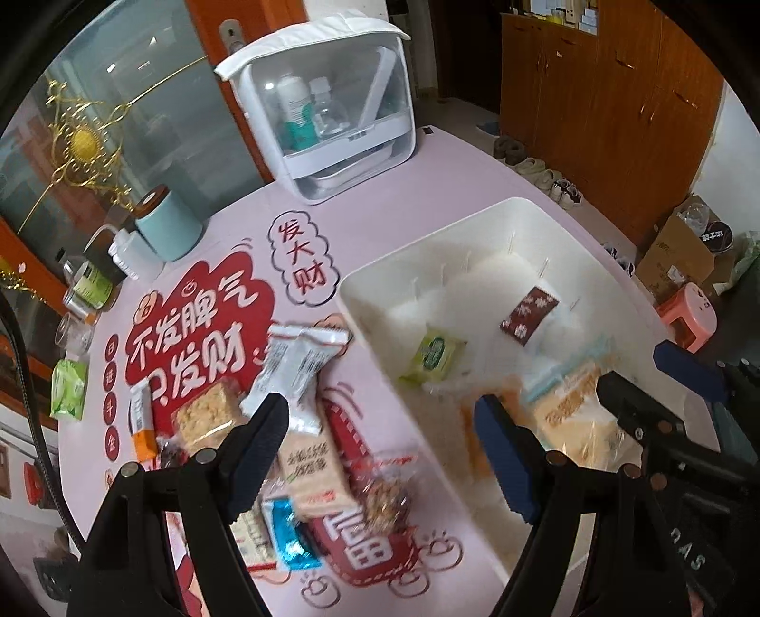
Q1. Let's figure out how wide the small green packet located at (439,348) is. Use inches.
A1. 1.5 in

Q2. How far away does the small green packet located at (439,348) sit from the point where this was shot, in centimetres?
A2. 29.3 cm

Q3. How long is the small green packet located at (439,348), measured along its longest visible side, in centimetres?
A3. 6.0 cm

